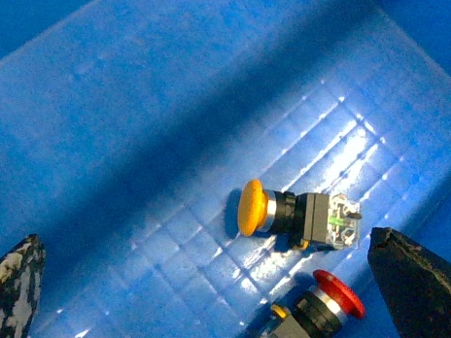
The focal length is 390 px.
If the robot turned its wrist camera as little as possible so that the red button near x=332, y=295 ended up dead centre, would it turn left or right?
Right.

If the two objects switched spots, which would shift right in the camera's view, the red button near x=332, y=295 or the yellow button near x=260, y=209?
The yellow button.

